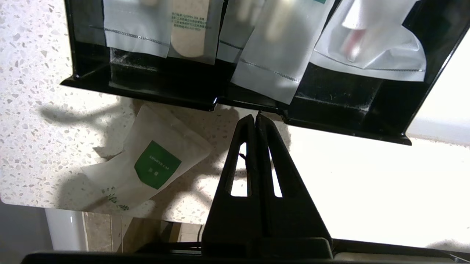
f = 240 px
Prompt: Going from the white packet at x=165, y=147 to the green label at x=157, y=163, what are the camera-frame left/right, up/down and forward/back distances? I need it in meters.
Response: 0.005 m left / 0.011 m down / 0.003 m back

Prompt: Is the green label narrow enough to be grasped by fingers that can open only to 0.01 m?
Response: no

